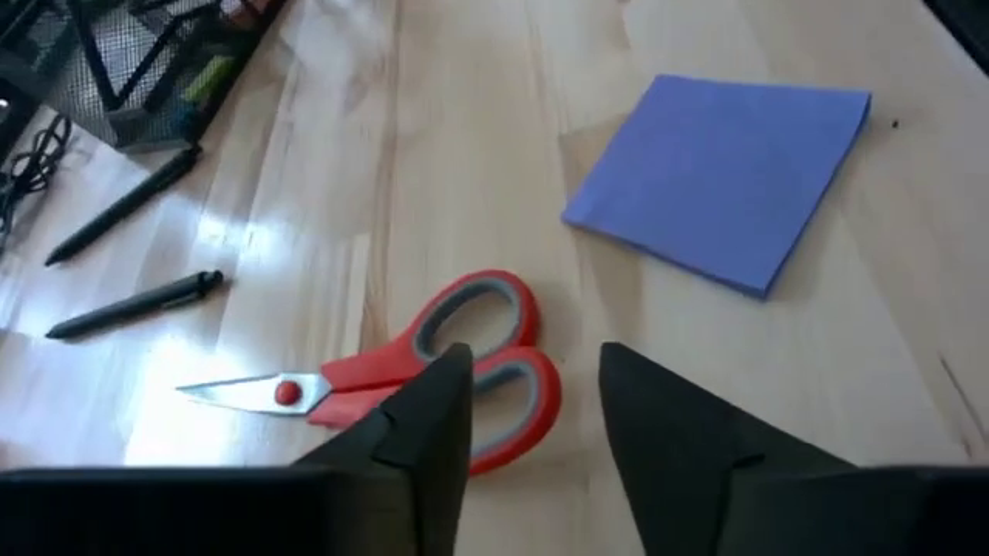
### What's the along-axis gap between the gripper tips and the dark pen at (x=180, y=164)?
233 millimetres

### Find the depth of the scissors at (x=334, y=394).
182 millimetres

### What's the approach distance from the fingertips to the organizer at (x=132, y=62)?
305 millimetres

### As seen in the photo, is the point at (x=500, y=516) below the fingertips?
Yes

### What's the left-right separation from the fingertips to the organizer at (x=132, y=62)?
Left by 284 millimetres

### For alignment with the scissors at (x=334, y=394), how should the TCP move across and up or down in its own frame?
Left by 70 millimetres, down by 45 millimetres

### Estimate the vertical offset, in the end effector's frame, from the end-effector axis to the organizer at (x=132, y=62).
Up by 84 millimetres

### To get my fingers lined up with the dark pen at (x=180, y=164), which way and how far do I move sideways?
Left by 219 millimetres

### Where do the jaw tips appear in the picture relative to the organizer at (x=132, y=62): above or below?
Below

